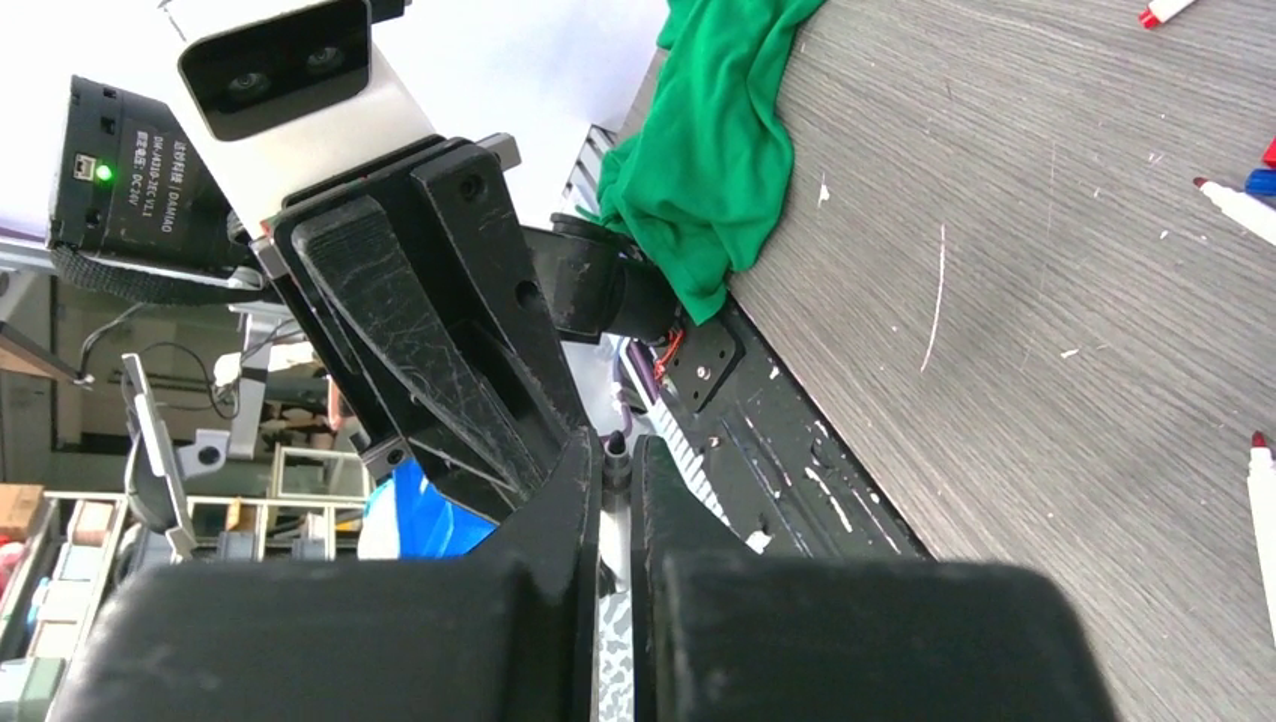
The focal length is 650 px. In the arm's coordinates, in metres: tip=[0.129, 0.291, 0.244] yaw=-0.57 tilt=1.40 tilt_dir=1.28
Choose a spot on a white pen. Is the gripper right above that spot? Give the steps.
White pen: pixel (1260, 455)
Going straight down, the gripper lands at: (1096, 519)
Gap right in the image ≈ 0.057 m
Gap up in the image ≈ 0.014 m
Image right, in the arm's axes = (cos(yaw), sin(yaw)) = (cos(-0.57), sin(-0.57)) = (0.842, -0.540)
Image up, in the arm's axes = (-sin(yaw), cos(yaw)) = (0.540, 0.842)
Move = gap right × image right + gap up × image up = 0.057 × (0.842, -0.540) + 0.014 × (0.540, 0.842) = (0.056, -0.019) m
Goal = tip + move = (0.129, 0.291) + (0.056, -0.019) = (0.185, 0.272) m
Length of the move = √(0.056² + (-0.019)²) = 0.059 m
Lined up (within 0.02 m)? 0.059 ≥ 0.02, so no
